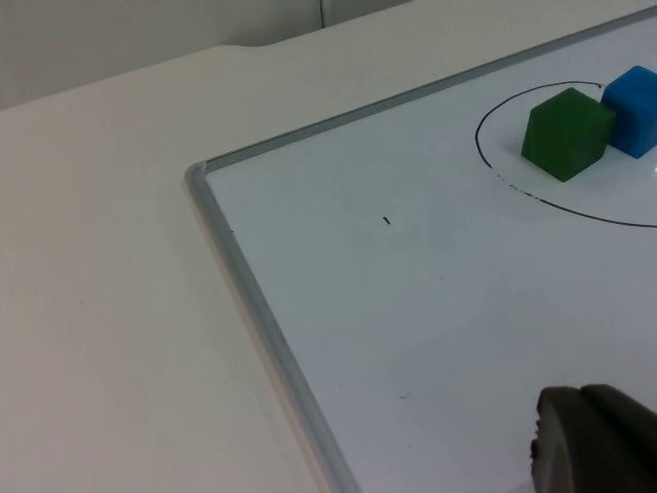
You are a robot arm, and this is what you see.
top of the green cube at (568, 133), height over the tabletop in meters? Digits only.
0.054
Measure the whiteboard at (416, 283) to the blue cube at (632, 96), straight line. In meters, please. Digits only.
0.247
